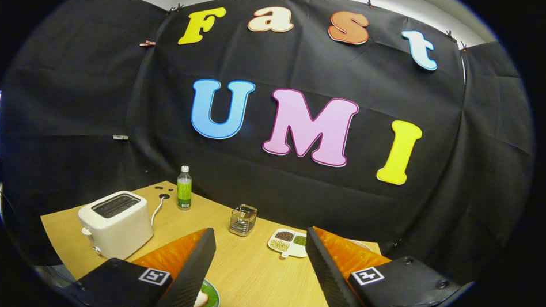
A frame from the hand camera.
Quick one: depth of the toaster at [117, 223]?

The camera is 30.4 cm from the toaster at [117, 223].

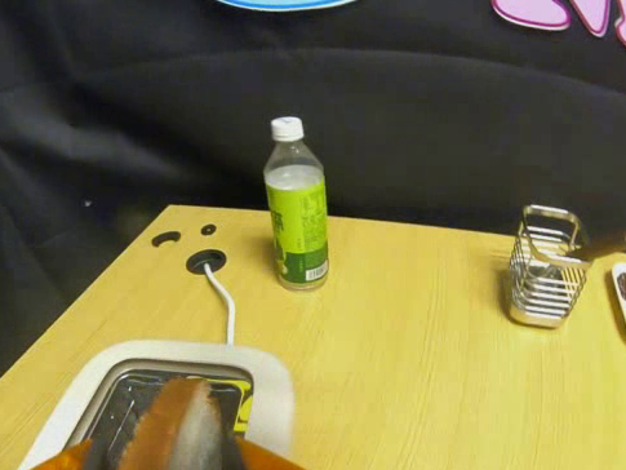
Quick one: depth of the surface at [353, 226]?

The camera is 62.5 cm from the surface at [353, 226].

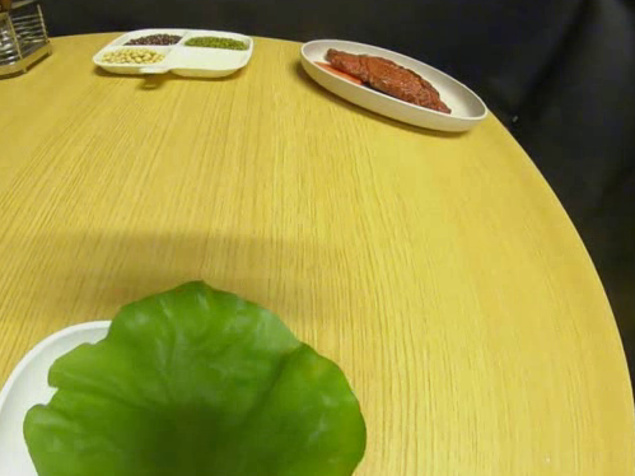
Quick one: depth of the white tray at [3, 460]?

The camera is 11.2 cm from the white tray at [3, 460].

